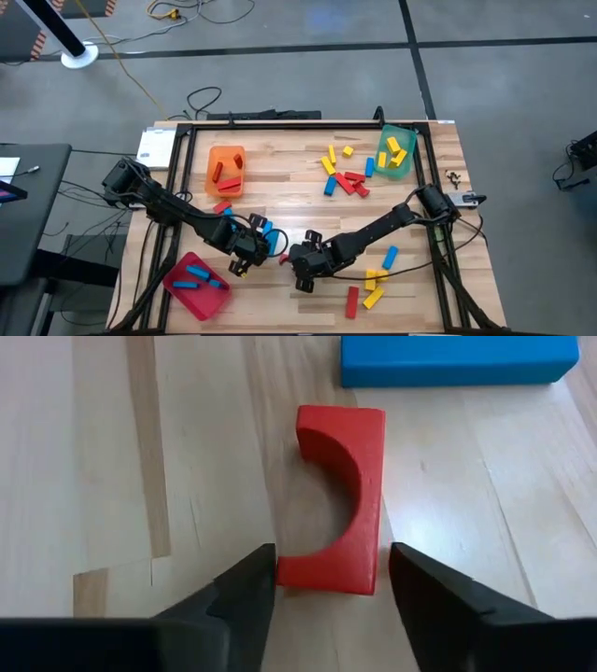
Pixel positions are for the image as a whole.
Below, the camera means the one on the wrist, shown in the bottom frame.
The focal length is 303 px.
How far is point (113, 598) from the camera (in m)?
0.122
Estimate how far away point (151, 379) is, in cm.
14.6
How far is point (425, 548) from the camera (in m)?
0.116
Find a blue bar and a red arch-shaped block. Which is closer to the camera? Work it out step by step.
Blue bar: at (457, 359), depth ≈ 11.7 cm
Red arch-shaped block: at (369, 498), depth ≈ 9.5 cm
Depths: 9.5 < 11.7
Closer: red arch-shaped block
